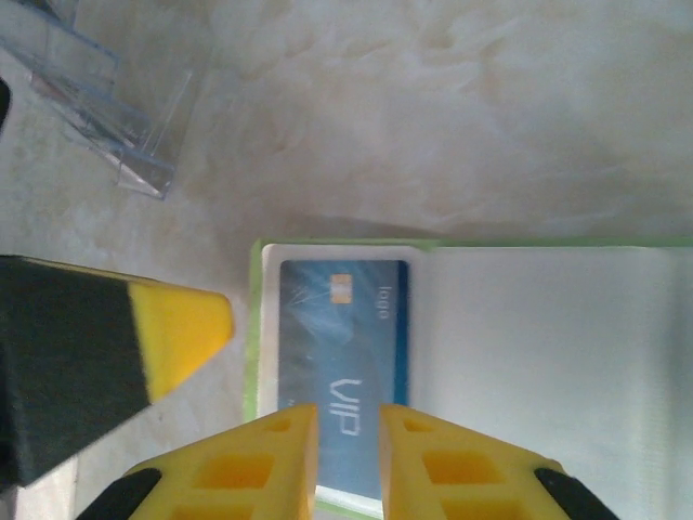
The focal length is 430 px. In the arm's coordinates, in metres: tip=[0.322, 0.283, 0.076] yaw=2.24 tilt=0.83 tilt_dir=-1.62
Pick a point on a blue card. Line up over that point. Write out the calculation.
Blue card: pixel (342, 309)
Going straight down, the gripper lands at: (457, 382)
Error right in the picture ≈ -0.046 m
Error up in the picture ≈ 0.022 m
Picture right, in the arm's axes = (cos(yaw), sin(yaw)) = (cos(2.24), sin(2.24)) = (-0.620, 0.784)
Picture up, in the arm's axes = (-sin(yaw), cos(yaw)) = (-0.784, -0.620)
Move = error right × picture right + error up × picture up = -0.046 × (-0.620, 0.784) + 0.022 × (-0.784, -0.620) = (0.011, -0.050) m
New position = tip + move = (0.322, 0.283) + (0.011, -0.050) = (0.333, 0.233) m
Distance to move = √(0.011² + (-0.050)²) = 0.051 m
Lined up before the move (within 0.02 m)? 0.051 ≥ 0.02, so no
